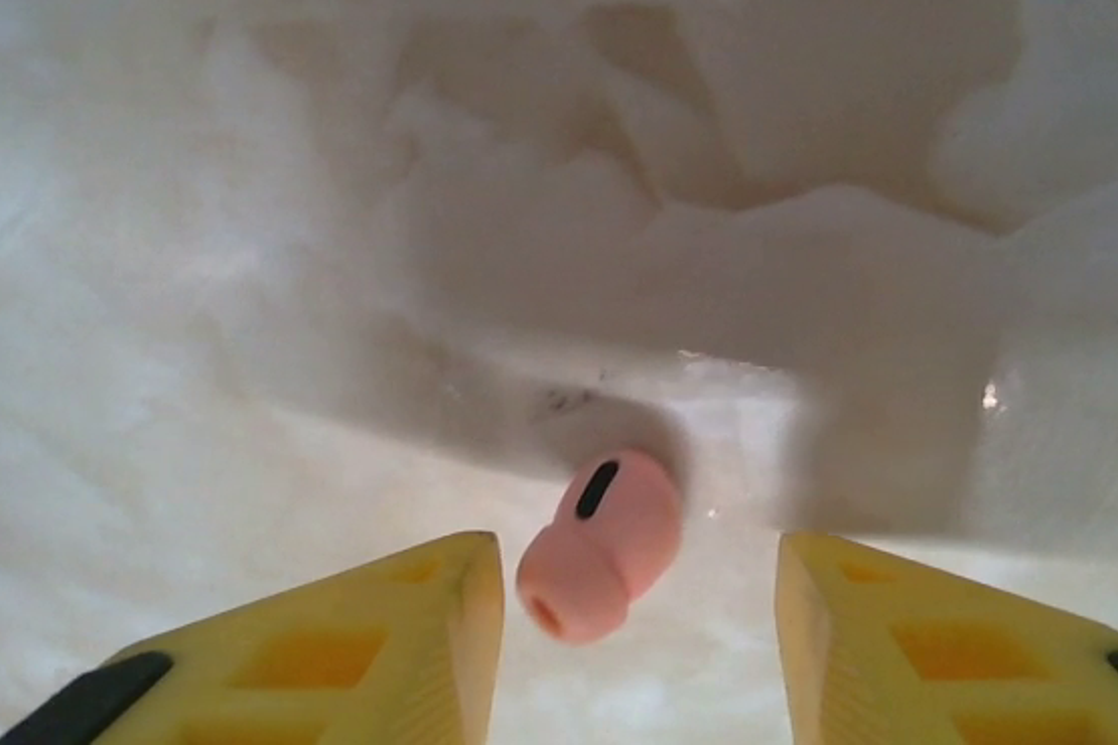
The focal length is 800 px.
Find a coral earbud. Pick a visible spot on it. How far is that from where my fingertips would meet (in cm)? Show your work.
Where the fingertips would meet: at (640, 569), depth ≈ 9.3 cm
Coral earbud: at (609, 542), depth ≈ 8.7 cm
Forward = object depth - fingertip depth = 8.7 - 9.3 = -0.6 cm
Right of the fingertips ≈ -0.3 cm
Down from the fingertips ≈ -0.5 cm
Straight-line distance = sqrt(forward^2 + right^2 + down^2) = sqrt((-0.6)^2 + (-0.3)^2 + (-0.5)^2) = 0.8 cm
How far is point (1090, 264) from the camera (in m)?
0.079
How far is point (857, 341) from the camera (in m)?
0.087
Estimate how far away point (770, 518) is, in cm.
10.0
